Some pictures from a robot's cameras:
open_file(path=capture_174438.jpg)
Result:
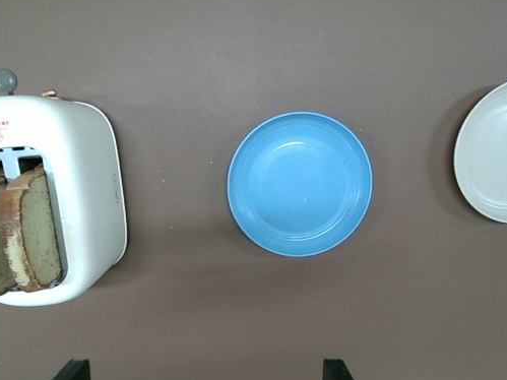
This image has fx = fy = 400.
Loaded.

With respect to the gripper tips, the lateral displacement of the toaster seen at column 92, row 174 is 14.9 cm to the left.
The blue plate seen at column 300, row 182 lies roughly 42.2 cm from the fingertips.
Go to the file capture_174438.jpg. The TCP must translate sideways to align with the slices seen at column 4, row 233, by 18.7 cm to the left.
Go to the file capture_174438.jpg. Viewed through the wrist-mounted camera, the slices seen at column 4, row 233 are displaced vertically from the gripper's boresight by 3.5 cm up.
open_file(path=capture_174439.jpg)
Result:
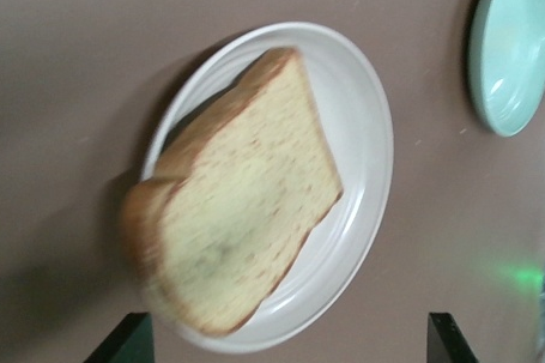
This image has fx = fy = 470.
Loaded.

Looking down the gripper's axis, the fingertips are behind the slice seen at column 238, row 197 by 8.0 cm.
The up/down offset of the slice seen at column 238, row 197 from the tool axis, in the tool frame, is 2.9 cm up.
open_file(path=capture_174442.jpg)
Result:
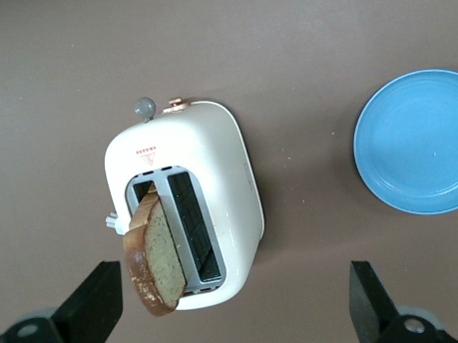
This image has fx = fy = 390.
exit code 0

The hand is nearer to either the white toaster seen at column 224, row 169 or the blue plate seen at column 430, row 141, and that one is the white toaster.
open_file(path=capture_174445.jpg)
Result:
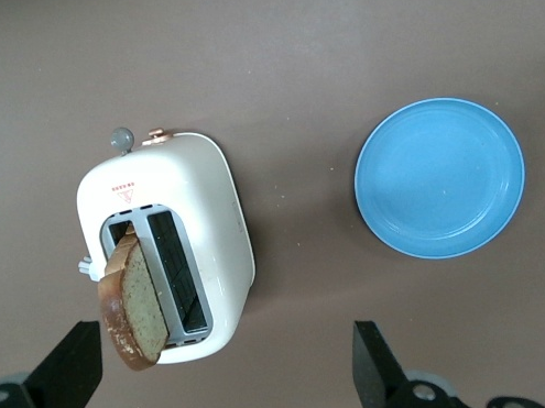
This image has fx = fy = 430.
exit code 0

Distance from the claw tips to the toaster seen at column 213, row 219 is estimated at 27.0 cm.
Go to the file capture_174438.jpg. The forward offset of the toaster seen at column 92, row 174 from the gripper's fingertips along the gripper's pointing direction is 28.9 cm.
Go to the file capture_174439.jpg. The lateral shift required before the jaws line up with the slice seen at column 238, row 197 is 3.3 cm to the left.
